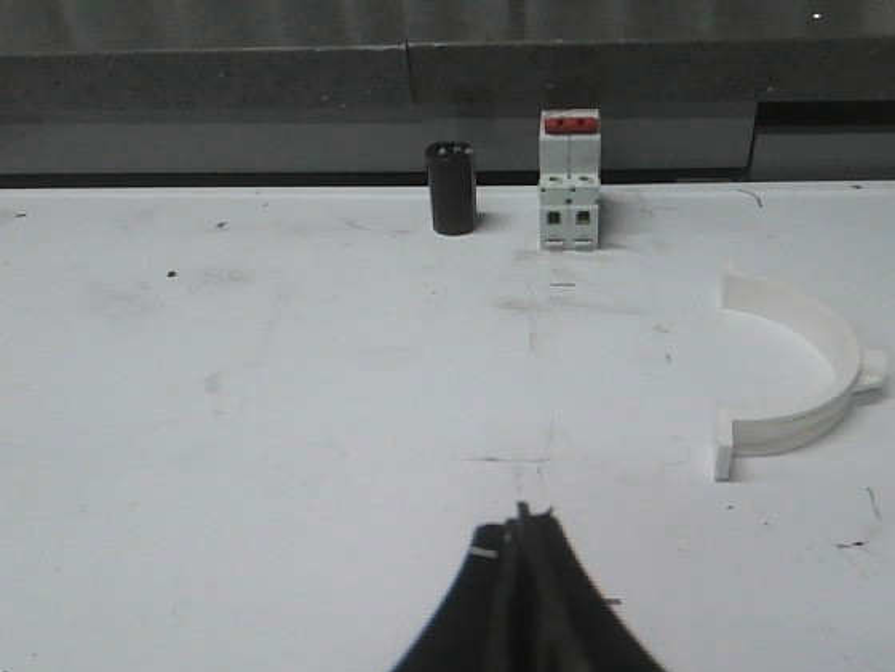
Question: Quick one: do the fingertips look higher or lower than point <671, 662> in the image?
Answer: Higher.

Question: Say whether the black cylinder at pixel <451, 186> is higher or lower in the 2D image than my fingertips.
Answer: Higher.

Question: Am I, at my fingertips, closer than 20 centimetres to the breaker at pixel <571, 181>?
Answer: No.

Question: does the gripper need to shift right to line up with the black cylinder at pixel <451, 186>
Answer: No.

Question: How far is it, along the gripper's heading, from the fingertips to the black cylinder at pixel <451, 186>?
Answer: Approximately 15.3 inches.

